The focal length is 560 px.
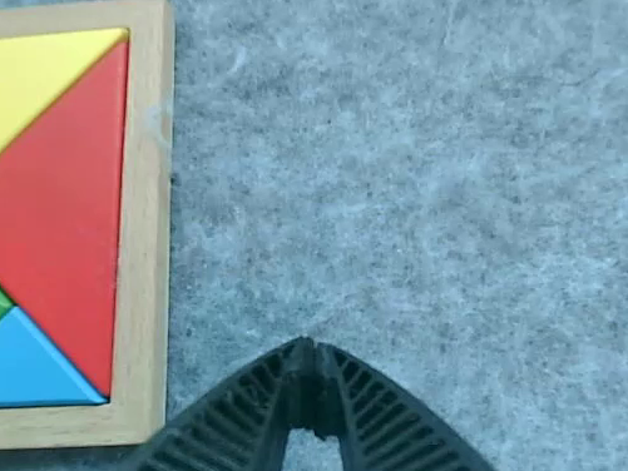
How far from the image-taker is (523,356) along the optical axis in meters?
0.13

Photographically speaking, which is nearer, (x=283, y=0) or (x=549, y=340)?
(x=549, y=340)

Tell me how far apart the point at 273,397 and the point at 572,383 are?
0.07m

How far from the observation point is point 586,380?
12.8 centimetres

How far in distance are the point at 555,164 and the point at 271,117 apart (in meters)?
0.08

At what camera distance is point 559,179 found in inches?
5.52

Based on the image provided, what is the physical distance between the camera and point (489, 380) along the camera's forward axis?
0.13 m

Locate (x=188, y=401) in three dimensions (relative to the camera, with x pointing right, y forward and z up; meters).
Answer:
(-0.030, 0.139, -0.040)

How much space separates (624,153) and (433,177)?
48mm

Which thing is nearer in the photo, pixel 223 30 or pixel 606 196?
pixel 606 196

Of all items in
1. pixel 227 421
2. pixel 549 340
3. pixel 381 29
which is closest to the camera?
pixel 227 421

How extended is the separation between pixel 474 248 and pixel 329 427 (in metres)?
0.06

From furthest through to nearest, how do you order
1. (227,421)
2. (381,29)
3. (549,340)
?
(381,29)
(549,340)
(227,421)

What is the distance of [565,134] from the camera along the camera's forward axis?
0.468 feet

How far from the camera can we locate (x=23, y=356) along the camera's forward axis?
0.14 m

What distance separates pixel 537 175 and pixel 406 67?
0.05m

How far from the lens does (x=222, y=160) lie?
153 millimetres

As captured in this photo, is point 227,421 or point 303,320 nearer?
point 227,421

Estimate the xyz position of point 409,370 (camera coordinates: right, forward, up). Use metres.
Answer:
(0.023, 0.134, -0.032)

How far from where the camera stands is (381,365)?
135mm

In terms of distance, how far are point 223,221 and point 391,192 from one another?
0.145 feet

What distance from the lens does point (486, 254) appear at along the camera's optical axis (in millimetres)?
138

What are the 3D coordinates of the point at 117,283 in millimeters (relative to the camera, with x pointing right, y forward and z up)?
(-47, 139, -12)
